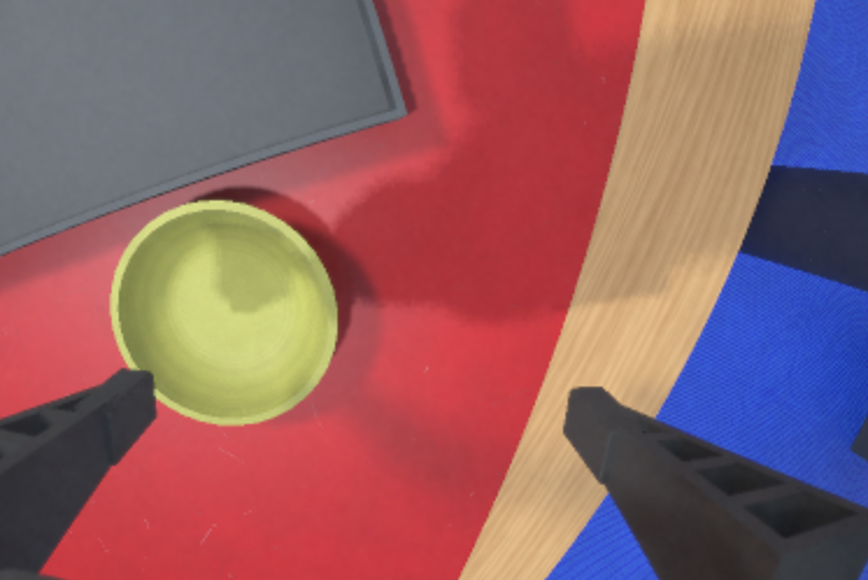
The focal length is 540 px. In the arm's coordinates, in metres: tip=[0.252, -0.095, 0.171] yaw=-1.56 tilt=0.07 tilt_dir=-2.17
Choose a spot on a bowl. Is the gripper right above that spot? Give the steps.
Bowl: at (224, 313)
Spot straight below the gripper: (353, 317)
Offset right in the image ≈ -0.049 m
Offset up in the image ≈ 0.002 m
Image right, in the arm's axes = (cos(yaw), sin(yaw)) = (cos(-1.56), sin(-1.56)) = (0.011, -1.000)
Image up, in the arm's axes = (-sin(yaw), cos(yaw)) = (1.000, 0.011)
Move = offset right × image right + offset up × image up = -0.049 × (0.011, -1.000) + 0.002 × (1.000, 0.011) = (0.001, 0.049) m
Target = tip + move = (0.252, -0.095) + (0.001, 0.049) = (0.253, -0.046) m
Length of the move = √(0.001² + 0.049²) = 0.049 m
Lined up (within 0.02 m)? 0.049 ≥ 0.02, so no
